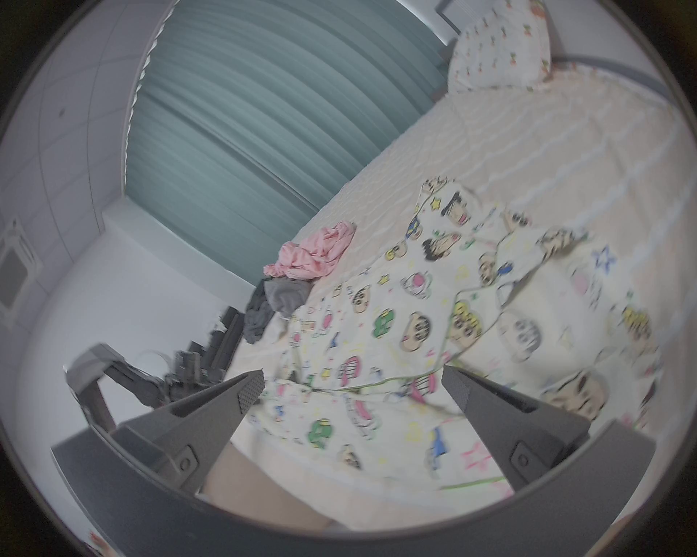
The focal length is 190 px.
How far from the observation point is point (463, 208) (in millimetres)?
231

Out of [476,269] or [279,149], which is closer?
[476,269]

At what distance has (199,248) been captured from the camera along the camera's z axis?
2.131 meters

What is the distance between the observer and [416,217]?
329 millimetres

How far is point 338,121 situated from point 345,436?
5.433 ft

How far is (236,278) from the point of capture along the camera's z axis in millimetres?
2442

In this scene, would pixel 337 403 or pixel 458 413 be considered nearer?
pixel 458 413

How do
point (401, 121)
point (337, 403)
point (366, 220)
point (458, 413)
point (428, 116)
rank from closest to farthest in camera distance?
point (458, 413) < point (337, 403) < point (366, 220) < point (428, 116) < point (401, 121)

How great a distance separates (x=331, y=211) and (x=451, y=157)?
74.9 cm

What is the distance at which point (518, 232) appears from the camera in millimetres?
165

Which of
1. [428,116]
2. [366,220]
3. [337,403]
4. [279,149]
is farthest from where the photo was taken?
[279,149]

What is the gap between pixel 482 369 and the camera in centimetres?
14.7

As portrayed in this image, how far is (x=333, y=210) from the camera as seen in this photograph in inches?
39.42

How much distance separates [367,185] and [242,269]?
2.202 metres

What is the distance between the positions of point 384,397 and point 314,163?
164.1cm

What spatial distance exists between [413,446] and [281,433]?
0.271 metres

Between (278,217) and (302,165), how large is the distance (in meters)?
0.584

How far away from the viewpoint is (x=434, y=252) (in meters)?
0.264

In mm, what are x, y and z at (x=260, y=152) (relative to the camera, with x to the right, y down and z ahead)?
(-740, -1066, 1314)

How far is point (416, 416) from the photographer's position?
0.153 m

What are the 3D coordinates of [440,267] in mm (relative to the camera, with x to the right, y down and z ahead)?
(127, -15, 242)

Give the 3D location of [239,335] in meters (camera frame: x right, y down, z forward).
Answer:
(-1.394, 0.730, 2.152)

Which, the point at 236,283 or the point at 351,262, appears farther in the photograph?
the point at 236,283
